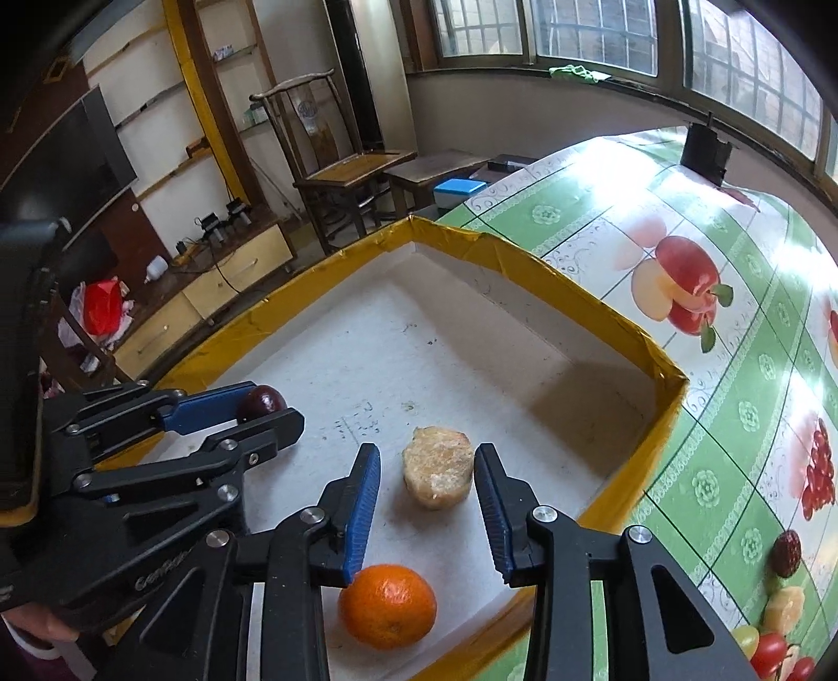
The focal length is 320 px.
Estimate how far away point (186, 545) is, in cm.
6.2
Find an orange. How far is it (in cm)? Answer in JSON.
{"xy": [387, 605], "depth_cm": 8.5}
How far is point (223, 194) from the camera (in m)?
1.331
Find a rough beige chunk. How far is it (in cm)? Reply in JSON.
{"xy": [437, 474], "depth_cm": 10.8}
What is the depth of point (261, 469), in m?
0.148
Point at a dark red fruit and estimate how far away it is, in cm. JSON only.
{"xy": [264, 401], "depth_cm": 14.2}
